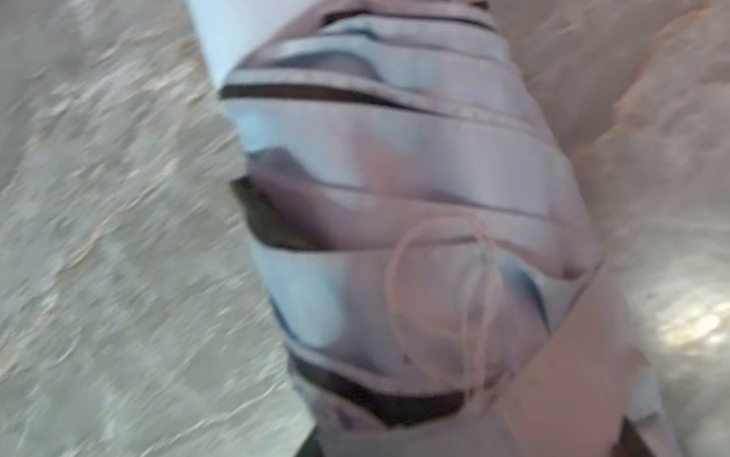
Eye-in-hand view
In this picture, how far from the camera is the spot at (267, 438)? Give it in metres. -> 0.147 m.
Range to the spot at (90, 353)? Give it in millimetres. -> 156 mm.
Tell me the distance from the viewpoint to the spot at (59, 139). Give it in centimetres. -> 14.7 cm.
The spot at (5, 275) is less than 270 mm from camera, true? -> Yes.
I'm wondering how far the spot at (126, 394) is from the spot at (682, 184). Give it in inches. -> 5.7 in.
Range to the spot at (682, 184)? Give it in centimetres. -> 10.4 cm.
